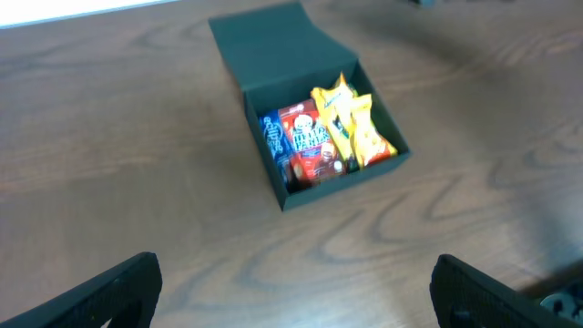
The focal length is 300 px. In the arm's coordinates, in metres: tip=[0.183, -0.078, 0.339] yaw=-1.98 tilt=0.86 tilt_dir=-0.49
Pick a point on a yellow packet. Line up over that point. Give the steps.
Yellow packet: at (373, 149)
Where the gripper would land: (269, 283)
Error right in the picture: about 0.148 m
Error up in the picture: about 0.186 m
Picture right, in the arm's axes = (cos(yaw), sin(yaw)) = (cos(-1.98), sin(-1.98)) = (-0.398, -0.917)
Picture up, in the arm's axes = (-sin(yaw), cos(yaw)) = (0.917, -0.398)
Move = error right * picture right + error up * picture up = 0.148 * (-0.398, -0.917) + 0.186 * (0.917, -0.398) = (0.112, -0.210) m
Target = tip + move = (0.183, -0.078) + (0.112, -0.210) = (0.295, -0.288) m
Distance to move = sqrt(0.112^2 + (-0.210)^2) = 0.238 m
Lined up already (within 0.02 m)? 0.238 >= 0.02, so no
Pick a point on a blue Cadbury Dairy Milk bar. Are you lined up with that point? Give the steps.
Blue Cadbury Dairy Milk bar: at (270, 123)
Where the gripper would land: (269, 283)
Error right in the picture: about -0.008 m
Error up in the picture: about 0.228 m
Picture right, in the arm's axes = (cos(yaw), sin(yaw)) = (cos(-1.98), sin(-1.98)) = (-0.398, -0.917)
Picture up, in the arm's axes = (-sin(yaw), cos(yaw)) = (0.917, -0.398)
Move = error right * picture right + error up * picture up = -0.008 * (-0.398, -0.917) + 0.228 * (0.917, -0.398) = (0.212, -0.083) m
Target = tip + move = (0.183, -0.078) + (0.212, -0.083) = (0.395, -0.161) m
Distance to move = sqrt(0.212^2 + (-0.083)^2) = 0.228 m
Lined up (within 0.02 m)? 0.228 >= 0.02, so no
